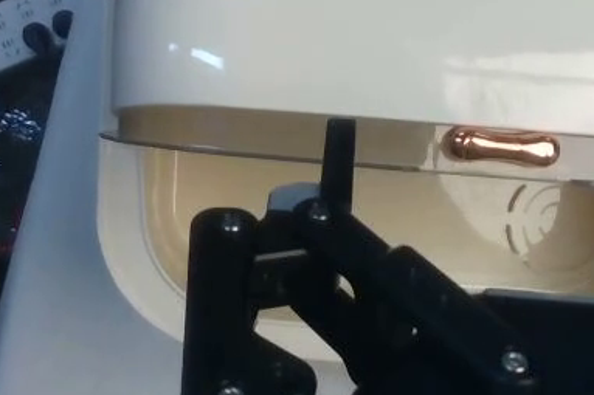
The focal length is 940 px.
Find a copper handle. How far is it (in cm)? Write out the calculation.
Position in the image: (497, 147)
Edge pixels: (441, 143), (560, 150)
Size in the image = √((560 - 441)² + (150 - 143)²) = 119 px
Actual size ≈ 4.7 cm
Distance from the camera = focal length · actual size / size in the image = 940 · 4.7 / 119 = 37.1 cm
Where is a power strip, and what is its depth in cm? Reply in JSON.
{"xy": [10, 17], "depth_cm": 131.5}
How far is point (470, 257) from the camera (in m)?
0.626
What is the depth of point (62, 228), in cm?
61.6
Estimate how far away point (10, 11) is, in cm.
131.4
